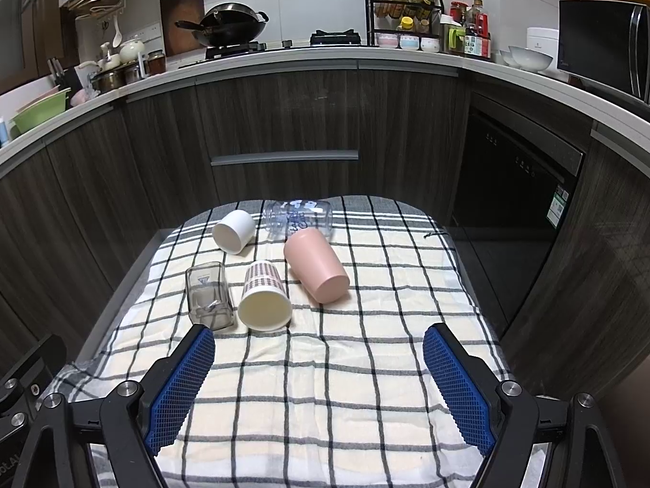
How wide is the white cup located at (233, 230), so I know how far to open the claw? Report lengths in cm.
8.5cm

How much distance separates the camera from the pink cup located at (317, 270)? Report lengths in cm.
42.5cm

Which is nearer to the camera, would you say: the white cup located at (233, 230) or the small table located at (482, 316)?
The small table

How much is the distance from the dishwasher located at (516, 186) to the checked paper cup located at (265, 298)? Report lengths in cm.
67.9cm

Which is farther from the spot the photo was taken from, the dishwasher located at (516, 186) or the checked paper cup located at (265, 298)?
The dishwasher

